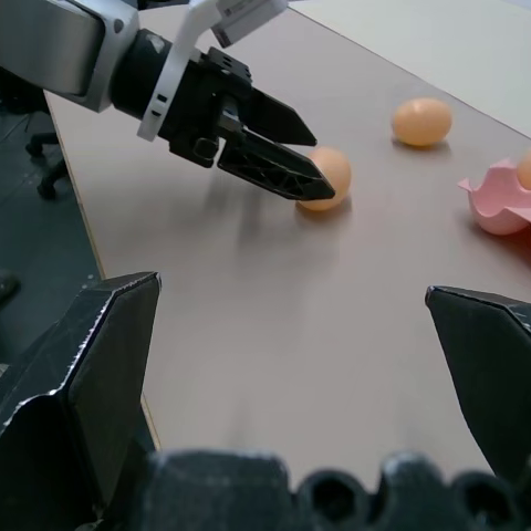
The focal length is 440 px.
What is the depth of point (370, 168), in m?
0.352
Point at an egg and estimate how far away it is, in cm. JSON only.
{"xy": [422, 121], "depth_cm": 35.1}
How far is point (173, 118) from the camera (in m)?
0.250
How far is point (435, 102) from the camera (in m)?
0.355
